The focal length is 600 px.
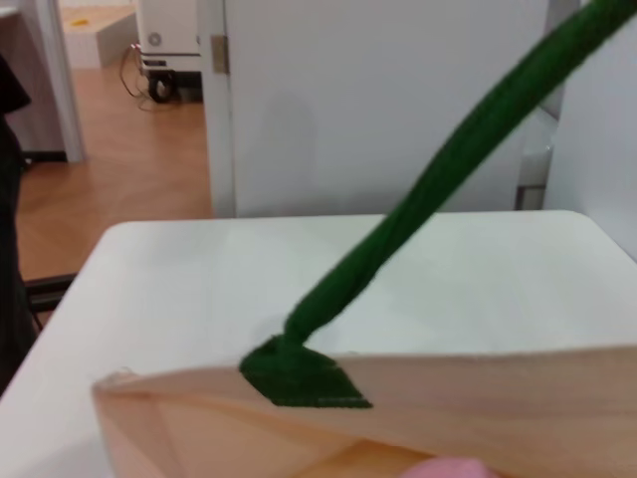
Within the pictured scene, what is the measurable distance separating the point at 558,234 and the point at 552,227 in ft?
0.059

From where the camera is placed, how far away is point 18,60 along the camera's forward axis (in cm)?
261.1

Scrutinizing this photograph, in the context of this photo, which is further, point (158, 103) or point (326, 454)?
point (158, 103)

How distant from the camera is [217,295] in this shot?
585mm

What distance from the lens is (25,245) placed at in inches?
81.11

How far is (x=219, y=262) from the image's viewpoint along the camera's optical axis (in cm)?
64.2

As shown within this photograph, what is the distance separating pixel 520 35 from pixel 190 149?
91.89 inches

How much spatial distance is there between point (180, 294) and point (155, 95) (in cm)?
311.7

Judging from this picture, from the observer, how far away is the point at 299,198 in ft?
2.529

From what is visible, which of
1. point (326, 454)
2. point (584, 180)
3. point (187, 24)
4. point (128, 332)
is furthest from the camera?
point (187, 24)

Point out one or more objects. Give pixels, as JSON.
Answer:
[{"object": "peach", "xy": [453, 468]}]

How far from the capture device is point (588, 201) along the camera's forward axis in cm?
74.3

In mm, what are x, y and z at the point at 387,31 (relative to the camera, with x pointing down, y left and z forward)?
(-237, -71, 687)

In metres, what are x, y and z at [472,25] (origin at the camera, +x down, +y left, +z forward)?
(-0.244, -0.167, 0.690)

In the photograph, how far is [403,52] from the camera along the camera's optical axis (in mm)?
699

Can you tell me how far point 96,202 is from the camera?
2.357 metres

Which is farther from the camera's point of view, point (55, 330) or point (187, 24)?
point (187, 24)

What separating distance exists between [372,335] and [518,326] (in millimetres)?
130
